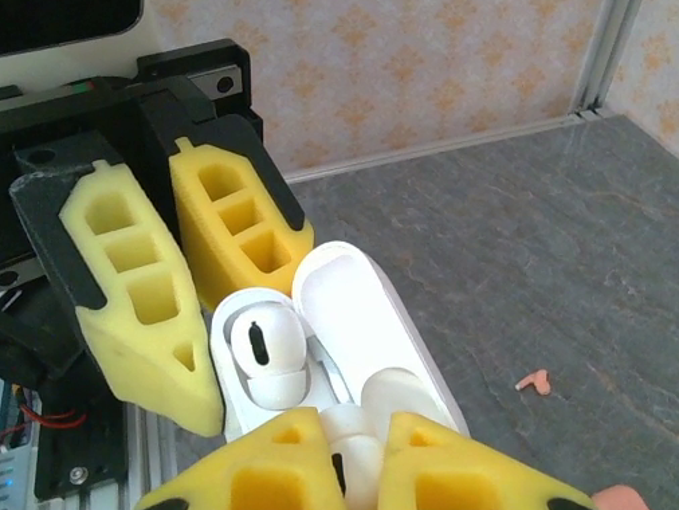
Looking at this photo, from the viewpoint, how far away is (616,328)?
521 millimetres

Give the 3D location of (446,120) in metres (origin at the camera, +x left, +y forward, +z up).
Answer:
(-0.168, 0.810, 0.212)

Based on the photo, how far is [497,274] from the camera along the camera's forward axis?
577 millimetres

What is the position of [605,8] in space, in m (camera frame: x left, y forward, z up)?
(-0.391, 0.739, 0.362)

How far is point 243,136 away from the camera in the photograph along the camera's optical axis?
0.492 ft

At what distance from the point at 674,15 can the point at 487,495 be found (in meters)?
0.82

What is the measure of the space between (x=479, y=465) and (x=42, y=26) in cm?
12.2

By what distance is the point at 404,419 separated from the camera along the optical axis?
3.41 inches

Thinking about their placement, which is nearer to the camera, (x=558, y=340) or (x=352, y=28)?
(x=558, y=340)

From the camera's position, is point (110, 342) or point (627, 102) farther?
point (627, 102)

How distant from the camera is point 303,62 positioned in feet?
2.23

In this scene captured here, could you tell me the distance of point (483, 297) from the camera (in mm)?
555

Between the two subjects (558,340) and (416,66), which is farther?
(416,66)

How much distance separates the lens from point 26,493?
17.45 inches

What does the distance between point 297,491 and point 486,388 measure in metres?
0.45

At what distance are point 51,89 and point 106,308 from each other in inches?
2.74

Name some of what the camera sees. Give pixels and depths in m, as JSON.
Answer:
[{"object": "table", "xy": [575, 262], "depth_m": 0.584}]

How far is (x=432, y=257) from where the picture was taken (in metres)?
0.60
